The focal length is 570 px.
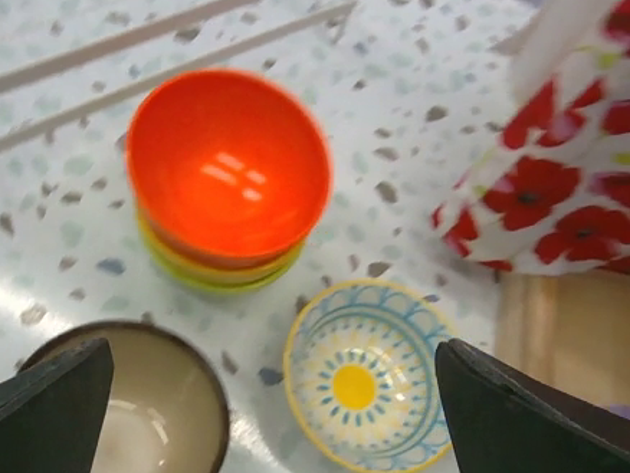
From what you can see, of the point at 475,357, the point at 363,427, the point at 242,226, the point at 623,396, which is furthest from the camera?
the point at 623,396

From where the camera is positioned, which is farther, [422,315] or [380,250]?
[380,250]

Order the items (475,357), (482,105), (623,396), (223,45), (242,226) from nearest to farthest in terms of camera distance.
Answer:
1. (475,357)
2. (242,226)
3. (623,396)
4. (223,45)
5. (482,105)

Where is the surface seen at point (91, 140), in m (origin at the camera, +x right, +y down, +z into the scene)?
(-0.170, -0.073, 0.427)

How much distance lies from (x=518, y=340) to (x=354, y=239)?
14.1cm

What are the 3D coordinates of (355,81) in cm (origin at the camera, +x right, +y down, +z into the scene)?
(3.6, -13.7, 52.0)

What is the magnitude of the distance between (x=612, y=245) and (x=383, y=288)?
16.1cm

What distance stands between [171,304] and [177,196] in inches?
4.00

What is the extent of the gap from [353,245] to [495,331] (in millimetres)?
129

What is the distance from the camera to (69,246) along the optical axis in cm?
38.6

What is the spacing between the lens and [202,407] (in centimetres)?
30.6

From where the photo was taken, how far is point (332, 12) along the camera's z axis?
0.482 m

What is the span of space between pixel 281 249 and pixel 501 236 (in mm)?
162

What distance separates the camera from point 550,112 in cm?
31.2

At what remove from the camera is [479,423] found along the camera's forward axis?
120 mm

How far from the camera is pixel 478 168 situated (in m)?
0.375

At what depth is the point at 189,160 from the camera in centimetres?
32.7

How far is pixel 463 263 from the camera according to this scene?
465mm

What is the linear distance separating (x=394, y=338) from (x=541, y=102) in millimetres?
175

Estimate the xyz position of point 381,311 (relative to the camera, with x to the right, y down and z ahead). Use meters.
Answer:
(0.045, 0.051, 0.387)

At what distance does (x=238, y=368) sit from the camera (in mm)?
379

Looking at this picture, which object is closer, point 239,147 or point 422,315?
point 239,147

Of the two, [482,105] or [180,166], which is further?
[482,105]
